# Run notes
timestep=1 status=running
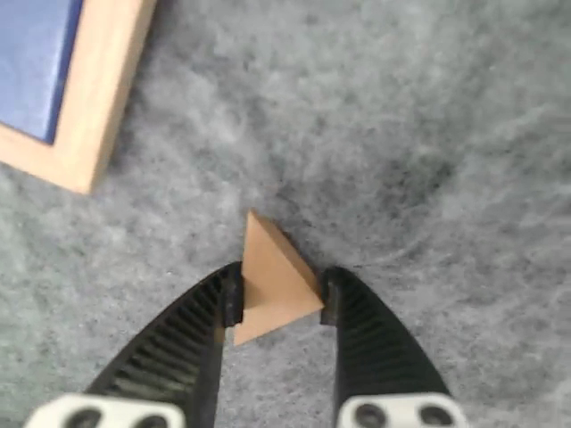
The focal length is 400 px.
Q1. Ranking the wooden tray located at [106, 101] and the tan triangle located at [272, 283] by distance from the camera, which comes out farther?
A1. tan triangle

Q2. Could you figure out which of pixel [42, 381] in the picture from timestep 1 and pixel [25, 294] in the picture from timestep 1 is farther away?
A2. pixel [42, 381] in the picture from timestep 1

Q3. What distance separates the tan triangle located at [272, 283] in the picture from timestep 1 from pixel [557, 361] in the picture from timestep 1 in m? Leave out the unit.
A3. 0.098

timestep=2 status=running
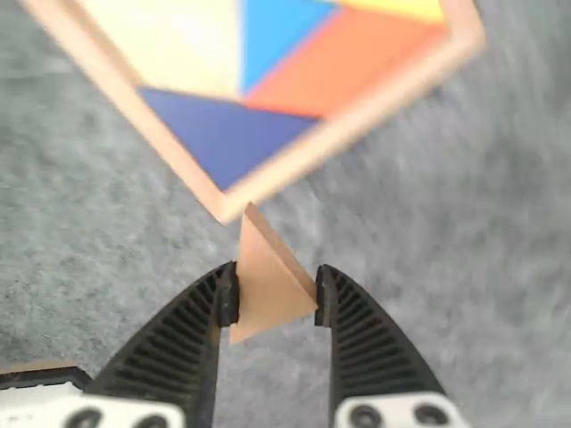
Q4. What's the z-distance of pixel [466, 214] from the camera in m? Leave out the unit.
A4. 0.179

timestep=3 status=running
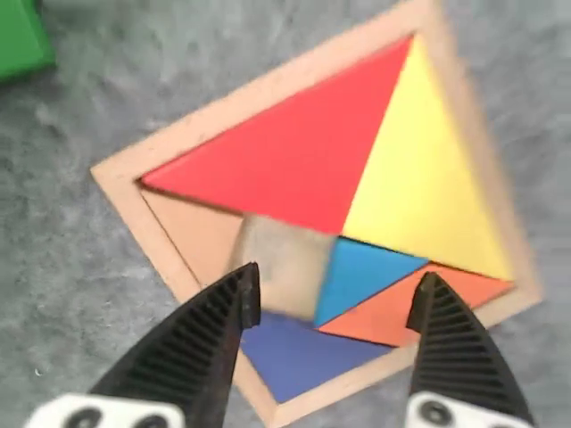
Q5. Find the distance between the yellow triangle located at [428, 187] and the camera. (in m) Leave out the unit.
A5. 0.144

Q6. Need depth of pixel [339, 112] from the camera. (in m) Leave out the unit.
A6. 0.136

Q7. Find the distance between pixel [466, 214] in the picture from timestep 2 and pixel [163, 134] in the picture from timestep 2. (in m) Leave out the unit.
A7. 0.133

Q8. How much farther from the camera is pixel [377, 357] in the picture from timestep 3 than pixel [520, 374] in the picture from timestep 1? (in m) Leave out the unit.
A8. 0.025

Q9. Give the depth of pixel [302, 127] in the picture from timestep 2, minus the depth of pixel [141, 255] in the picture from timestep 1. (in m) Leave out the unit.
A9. 0.033

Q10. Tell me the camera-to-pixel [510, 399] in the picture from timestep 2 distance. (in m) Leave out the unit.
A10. 0.223

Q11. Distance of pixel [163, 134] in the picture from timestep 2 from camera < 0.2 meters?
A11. yes

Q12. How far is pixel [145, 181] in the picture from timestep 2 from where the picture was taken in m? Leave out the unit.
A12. 0.169

